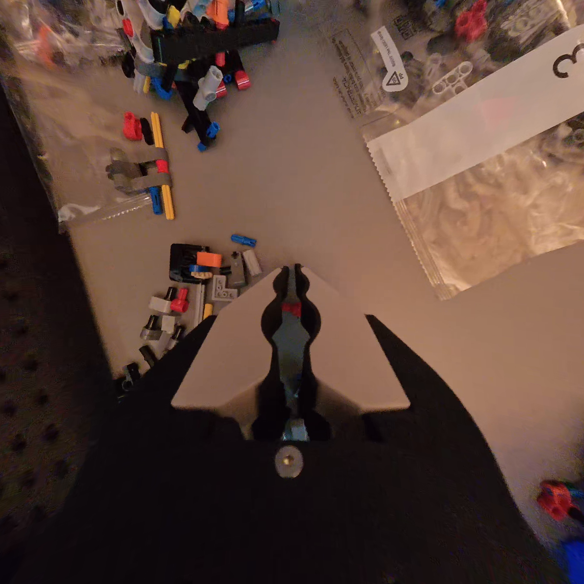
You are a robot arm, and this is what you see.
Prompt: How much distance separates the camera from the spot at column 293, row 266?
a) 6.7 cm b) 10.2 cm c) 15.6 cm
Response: c)

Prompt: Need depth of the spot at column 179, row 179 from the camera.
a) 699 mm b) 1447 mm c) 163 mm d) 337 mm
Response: c)

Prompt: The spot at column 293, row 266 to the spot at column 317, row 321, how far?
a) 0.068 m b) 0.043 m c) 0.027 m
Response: a)

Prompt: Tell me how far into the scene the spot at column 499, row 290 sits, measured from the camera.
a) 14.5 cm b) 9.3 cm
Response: a)

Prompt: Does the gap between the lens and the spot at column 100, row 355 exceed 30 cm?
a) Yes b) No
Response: b)

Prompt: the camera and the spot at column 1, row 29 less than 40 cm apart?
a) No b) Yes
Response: b)

